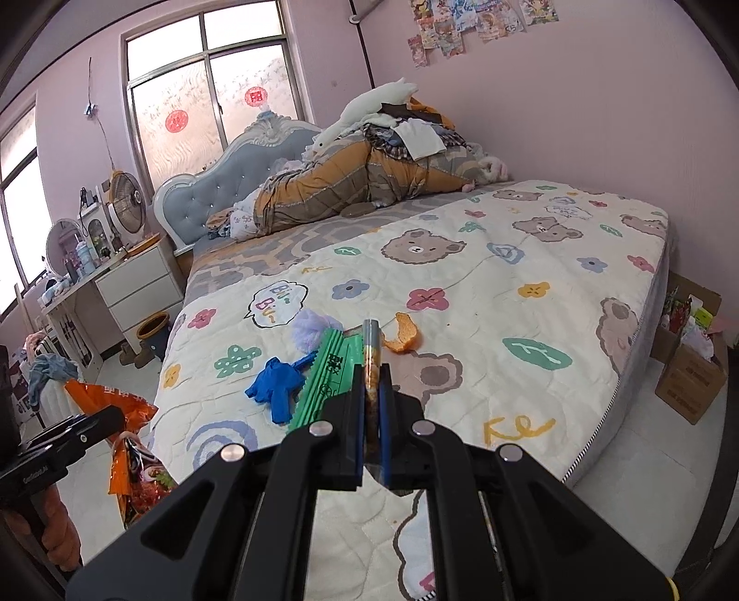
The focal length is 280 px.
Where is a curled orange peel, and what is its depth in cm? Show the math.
Pixel: (407, 338)
Opposite edges: (392, 352), (413, 321)
Span in the image = √((413 - 392)² + (352 - 321)²) = 37 px
Physical span ≈ 5.8 cm
Distance = focal length · physical span / span in the image = 280 · 5.8 / 37 = 43.9 cm
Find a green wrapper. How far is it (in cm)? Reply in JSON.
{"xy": [330, 375], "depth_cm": 12.1}
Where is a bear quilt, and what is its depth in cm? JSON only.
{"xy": [508, 296], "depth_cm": 47.7}
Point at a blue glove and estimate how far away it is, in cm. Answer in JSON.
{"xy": [277, 386], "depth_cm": 36.7}
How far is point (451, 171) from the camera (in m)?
1.323
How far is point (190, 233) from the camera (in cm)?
173.3
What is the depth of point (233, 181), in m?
1.777
